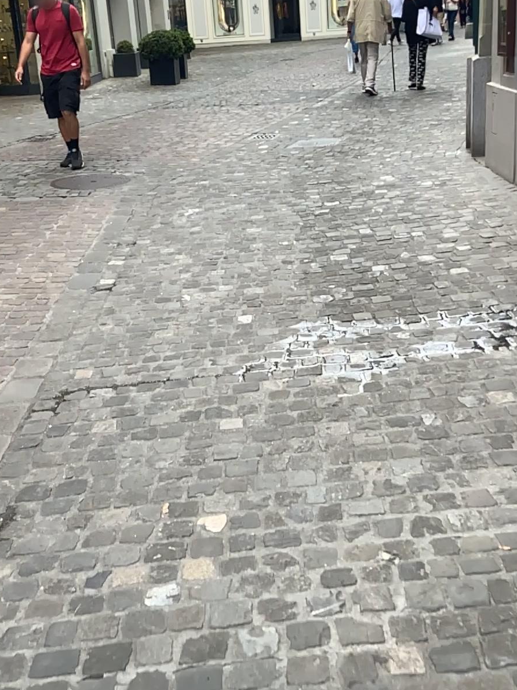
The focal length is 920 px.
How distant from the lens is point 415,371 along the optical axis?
3.43m

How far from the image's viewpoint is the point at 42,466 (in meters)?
3.03

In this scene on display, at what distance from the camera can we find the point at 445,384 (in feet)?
10.8

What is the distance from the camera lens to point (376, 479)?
107 inches

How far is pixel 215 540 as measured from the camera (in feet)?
8.22

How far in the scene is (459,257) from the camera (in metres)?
4.78

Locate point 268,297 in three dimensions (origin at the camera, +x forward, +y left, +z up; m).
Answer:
(4.47, -0.05, 0.23)

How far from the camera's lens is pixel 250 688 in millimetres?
1954

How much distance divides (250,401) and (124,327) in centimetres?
110

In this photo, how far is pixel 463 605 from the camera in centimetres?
213

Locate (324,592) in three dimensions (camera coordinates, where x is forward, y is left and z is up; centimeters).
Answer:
(224, -16, -60)

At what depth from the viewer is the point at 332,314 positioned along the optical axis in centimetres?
414

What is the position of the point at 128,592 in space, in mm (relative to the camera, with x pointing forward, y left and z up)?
(2327, 323, -617)
